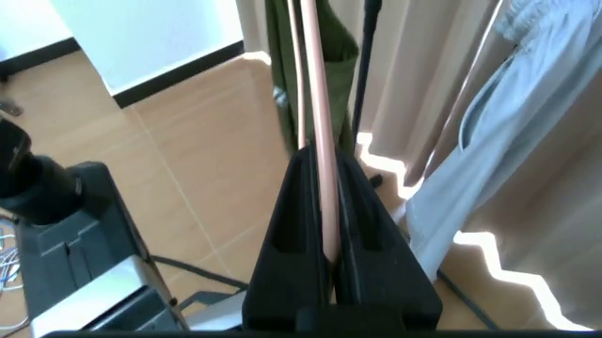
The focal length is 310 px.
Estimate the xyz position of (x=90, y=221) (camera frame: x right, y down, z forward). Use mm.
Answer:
(-303, 73, 444)

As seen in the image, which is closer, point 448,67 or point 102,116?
point 448,67

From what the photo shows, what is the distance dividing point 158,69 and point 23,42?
1037 mm

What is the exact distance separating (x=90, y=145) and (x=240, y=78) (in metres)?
0.84

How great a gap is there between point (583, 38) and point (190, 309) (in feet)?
3.75

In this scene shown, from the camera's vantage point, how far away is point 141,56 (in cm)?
162.9

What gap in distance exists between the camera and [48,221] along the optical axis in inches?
17.09

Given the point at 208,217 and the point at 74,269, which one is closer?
the point at 74,269

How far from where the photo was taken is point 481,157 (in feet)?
1.10

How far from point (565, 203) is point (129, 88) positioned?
1.89 meters

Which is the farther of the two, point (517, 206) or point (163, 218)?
point (163, 218)

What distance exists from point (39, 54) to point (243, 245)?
2047 millimetres

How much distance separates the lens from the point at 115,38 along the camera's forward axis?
4.897 ft

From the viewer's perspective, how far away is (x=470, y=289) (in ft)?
3.14

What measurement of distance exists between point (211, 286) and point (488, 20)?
1.11 meters

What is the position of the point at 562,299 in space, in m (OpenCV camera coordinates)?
(0.787, 0.384, 0.917)

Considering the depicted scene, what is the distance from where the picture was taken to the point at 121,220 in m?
0.44

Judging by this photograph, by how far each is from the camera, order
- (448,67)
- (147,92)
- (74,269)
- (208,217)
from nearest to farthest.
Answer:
(74,269) → (448,67) → (208,217) → (147,92)

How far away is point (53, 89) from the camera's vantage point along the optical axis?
6.165 ft

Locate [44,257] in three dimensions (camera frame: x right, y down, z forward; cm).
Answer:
(-35.1, 12.0, 42.0)

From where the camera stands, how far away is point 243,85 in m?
1.62

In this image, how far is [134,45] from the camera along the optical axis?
1567 millimetres

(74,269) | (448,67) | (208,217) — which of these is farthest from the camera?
(208,217)
